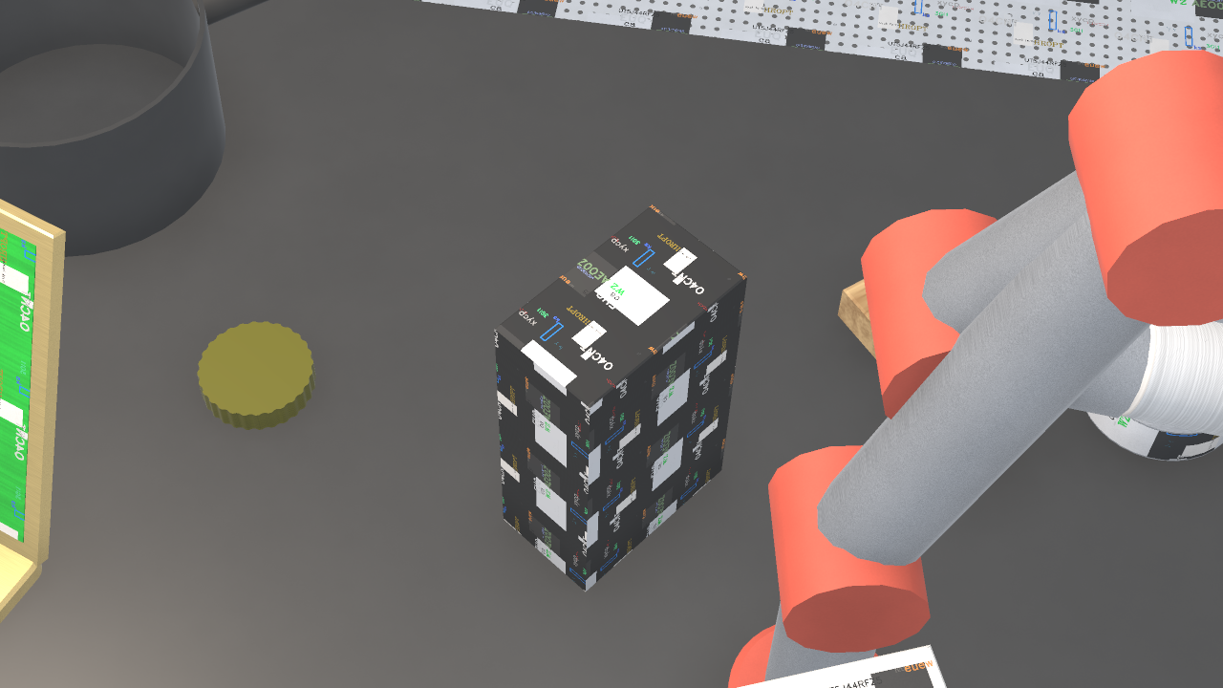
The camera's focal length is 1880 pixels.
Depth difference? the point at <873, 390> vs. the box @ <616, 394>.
approximately 0.198 m

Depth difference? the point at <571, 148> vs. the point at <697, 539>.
approximately 0.152 m

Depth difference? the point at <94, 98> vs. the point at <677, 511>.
approximately 0.151 m

